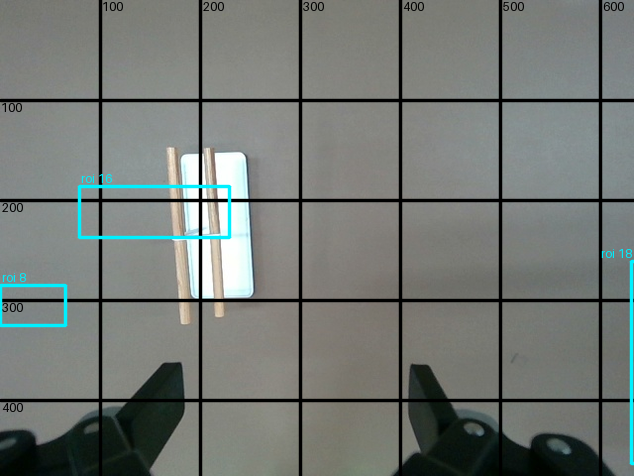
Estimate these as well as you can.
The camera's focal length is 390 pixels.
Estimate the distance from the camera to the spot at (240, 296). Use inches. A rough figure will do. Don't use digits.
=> twenty-six inches
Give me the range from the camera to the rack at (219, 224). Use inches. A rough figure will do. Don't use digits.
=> twenty-three inches
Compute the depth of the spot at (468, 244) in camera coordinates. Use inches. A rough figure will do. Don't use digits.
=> twenty-five inches
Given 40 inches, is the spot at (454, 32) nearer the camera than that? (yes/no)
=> yes
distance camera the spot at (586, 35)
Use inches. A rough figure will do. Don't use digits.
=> twenty-four inches
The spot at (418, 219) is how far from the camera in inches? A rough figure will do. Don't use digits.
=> twenty-five inches
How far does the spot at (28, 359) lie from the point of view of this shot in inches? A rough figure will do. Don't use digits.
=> twenty-seven inches
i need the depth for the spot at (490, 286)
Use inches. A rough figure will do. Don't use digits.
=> twenty-six inches
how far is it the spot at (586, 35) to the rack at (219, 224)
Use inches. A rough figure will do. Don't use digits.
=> twenty-five inches
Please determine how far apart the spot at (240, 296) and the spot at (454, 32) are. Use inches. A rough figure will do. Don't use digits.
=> twenty-two inches
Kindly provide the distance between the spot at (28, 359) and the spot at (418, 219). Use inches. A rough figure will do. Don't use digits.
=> twenty-nine inches
